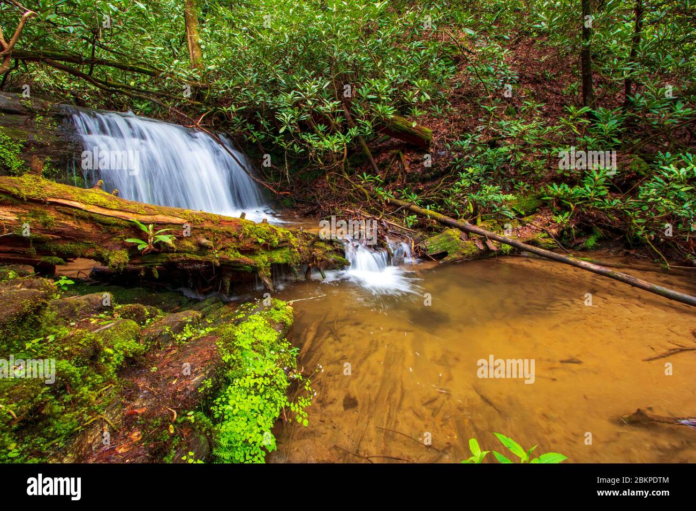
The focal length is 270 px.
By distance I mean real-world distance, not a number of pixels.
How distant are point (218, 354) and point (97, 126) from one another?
7557mm

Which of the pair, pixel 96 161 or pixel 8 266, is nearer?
pixel 8 266

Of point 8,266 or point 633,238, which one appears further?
point 633,238

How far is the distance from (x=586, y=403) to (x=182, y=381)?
373 centimetres

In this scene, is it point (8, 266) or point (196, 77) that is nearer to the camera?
point (8, 266)

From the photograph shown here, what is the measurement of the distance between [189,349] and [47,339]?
990 mm

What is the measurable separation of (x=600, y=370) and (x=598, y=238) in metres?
5.23

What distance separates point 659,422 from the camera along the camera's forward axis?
242cm

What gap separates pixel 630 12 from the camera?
7152 millimetres

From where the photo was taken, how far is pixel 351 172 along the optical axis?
9.54 m

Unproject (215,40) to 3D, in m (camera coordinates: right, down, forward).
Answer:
(-4.27, -6.93, 8.84)

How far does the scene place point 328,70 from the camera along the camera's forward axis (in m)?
7.45

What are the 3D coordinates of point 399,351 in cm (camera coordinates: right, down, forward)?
(67, 124, 353)

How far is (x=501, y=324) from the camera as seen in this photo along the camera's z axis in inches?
160

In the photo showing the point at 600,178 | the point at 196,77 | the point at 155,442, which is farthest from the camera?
the point at 196,77

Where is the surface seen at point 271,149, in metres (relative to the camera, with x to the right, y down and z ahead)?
(-2.90, -3.99, 10.37)

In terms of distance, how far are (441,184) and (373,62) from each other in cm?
375

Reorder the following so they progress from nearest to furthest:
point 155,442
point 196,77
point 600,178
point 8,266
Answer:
point 155,442, point 8,266, point 600,178, point 196,77

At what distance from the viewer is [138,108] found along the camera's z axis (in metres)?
9.74

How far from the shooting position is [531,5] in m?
7.86

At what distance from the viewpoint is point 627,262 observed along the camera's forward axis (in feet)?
19.4

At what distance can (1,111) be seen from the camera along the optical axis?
5398 mm

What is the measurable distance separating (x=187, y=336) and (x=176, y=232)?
4.74 ft
